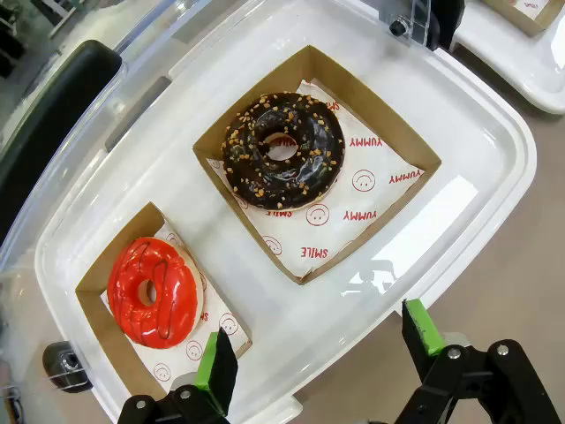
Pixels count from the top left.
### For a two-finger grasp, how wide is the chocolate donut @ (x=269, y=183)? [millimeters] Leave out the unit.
89

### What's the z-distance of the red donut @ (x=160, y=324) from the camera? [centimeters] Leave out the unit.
23.1

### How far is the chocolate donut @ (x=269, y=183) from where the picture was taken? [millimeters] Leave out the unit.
223

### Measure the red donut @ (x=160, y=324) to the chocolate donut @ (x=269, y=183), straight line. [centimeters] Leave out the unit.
14.0

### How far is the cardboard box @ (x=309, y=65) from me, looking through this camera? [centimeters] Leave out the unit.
24.2

